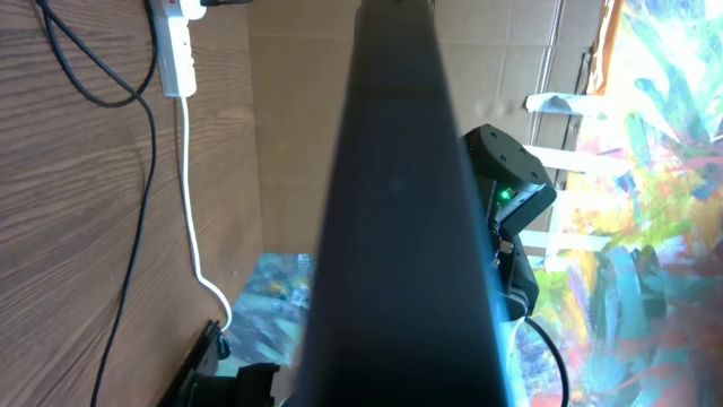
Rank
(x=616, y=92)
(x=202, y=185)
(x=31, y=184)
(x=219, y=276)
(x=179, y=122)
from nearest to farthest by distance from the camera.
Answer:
(x=31, y=184) < (x=179, y=122) < (x=202, y=185) < (x=219, y=276) < (x=616, y=92)

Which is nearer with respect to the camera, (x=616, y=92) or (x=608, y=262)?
(x=616, y=92)

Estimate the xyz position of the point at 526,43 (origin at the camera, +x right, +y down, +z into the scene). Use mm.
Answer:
(412, -403, 914)

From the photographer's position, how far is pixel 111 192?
1.338 feet

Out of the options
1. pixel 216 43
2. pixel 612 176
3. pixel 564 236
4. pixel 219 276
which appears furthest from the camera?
pixel 564 236

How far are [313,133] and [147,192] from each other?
1.790 ft

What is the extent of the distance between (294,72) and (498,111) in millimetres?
541

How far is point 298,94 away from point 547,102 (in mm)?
650

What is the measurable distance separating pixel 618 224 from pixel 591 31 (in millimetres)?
557

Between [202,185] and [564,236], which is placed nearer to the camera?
[202,185]

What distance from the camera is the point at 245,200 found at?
889 millimetres

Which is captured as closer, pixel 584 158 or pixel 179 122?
pixel 179 122

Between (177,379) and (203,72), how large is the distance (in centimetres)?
50.5

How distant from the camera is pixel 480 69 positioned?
0.93 meters

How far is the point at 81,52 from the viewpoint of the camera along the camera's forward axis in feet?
1.18

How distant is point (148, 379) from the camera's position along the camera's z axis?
490 mm

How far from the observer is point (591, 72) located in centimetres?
93.8

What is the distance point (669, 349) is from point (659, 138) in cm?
73.6

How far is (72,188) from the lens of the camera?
35.3 cm

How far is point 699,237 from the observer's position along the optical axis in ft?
3.59

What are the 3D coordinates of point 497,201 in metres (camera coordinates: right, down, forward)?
(0.092, -0.002, 0.249)

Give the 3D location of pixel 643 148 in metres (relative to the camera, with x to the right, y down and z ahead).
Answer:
(0.778, -0.154, 1.007)

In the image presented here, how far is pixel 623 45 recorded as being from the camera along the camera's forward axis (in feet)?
3.01
